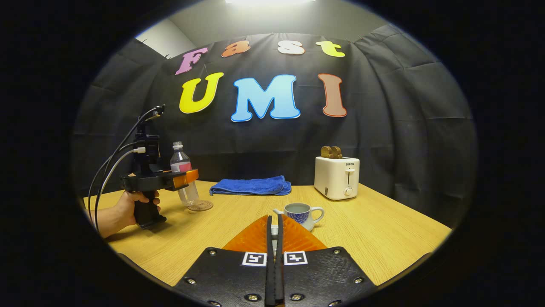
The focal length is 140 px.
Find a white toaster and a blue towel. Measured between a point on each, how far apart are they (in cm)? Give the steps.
White toaster: pixel (335, 171), depth ≈ 42.8 cm
Blue towel: pixel (273, 186), depth ≈ 56.9 cm
Difference across the image ≈ 22.9 cm
Depth difference = 56.9 − 42.8 = 14.1 cm
Distance = √(difference across the image² + depth difference²) = √(22.9² + 14.1²) = 26.9 cm
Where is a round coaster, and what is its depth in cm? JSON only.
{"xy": [205, 205], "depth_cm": 39.2}
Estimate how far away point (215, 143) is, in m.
0.683
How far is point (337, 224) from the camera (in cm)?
27.3
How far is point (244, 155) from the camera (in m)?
0.682
